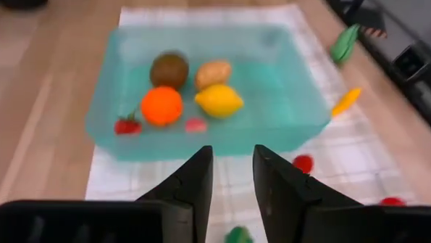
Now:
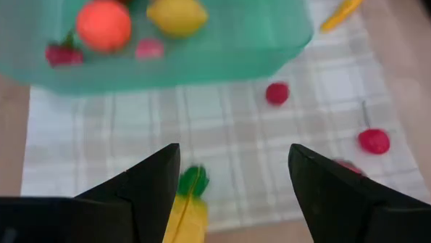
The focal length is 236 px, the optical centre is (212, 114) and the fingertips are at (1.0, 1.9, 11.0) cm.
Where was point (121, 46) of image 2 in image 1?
[173, 122]
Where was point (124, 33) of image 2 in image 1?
[178, 112]
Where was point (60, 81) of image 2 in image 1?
[122, 147]
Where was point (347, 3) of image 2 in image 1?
[347, 95]
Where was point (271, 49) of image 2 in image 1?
[294, 127]
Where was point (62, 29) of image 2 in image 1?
[128, 108]
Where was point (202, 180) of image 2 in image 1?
[247, 241]
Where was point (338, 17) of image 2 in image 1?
[342, 105]
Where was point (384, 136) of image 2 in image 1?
[402, 203]
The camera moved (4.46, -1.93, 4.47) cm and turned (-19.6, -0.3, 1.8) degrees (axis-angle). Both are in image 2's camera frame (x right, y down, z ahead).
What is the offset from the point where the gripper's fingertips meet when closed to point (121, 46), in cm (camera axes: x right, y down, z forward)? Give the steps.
Same point in image 1: (173, 122)
Lens distortion: small
Without the rotation = (173, 122) rotated by (19.6, 0.3, -1.8) degrees = (171, 40)
Disparity in x = 171 - 121 = 50 px
Pixels from centre = 171 - 212 = -41 px
Depth = (focal length · move right - pixels from centre · move ahead) / disparity = (236 · 4.46 - (-41) · 4.47) / 50 = (1052.56 - (-183.27)) / 50 = 1235.83 / 50 = 24.7 cm
Right of the camera = (x - centre x) · depth / focal length = (121 - 212) · 24.7 / 236 = -9.5 cm
Down from the camera = (y - centre y) · depth / focal length = (46 - 114) · 24.7 / 236 = -7.1 cm
From the fingertips = (right, down, depth) - fingertips = (-9.5, -7.1, 24.7) - (1.0, 1.9, 11.0) = (-10.5, -9.0, 13.7) cm
Would the fingertips close on that exact spot? no
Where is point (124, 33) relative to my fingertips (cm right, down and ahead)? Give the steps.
Same point in image 1: (178, 112)
Lens distortion: small
Without the rotation = (178, 112) rotated by (19.6, 0.3, -1.8) degrees = (176, 29)
Disparity in x = 176 - 124 = 52 px
Pixels from centre = 176 - 212 = -36 px
Depth = (focal length · move right - pixels from centre · move ahead) / disparity = (236 · 4.46 - (-36) · 4.47) / 52 = (1052.56 - (-160.92)) / 52 = 1213.48 / 52 = 23.3 cm
Right of the camera ≈ -8.7 cm
Down from the camera ≈ -8.2 cm
From the fingertips = (right, down, depth) - fingertips = (-8.7, -8.2, 23.3) - (1.0, 1.9, 11.0) = (-9.7, -10.1, 12.3) cm
Would the fingertips close on that exact spot? no
